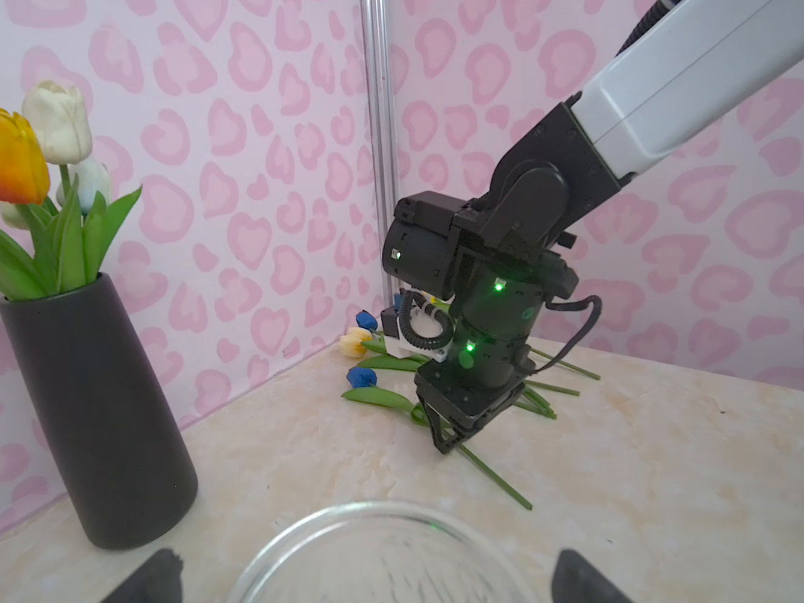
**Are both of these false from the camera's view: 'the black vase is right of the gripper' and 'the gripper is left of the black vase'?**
yes

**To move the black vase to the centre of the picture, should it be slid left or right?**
right

